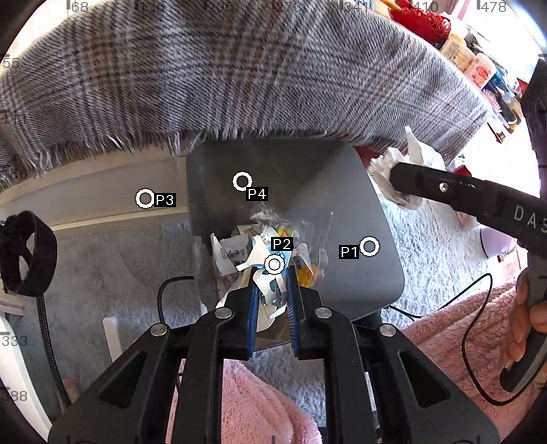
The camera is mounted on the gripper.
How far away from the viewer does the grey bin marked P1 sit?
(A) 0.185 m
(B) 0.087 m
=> A
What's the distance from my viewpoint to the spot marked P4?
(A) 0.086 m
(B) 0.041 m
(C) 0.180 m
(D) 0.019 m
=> C
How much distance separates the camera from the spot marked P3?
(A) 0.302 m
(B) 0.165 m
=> A
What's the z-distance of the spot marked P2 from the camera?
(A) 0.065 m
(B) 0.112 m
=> B
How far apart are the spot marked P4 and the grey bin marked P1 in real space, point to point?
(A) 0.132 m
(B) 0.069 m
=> A
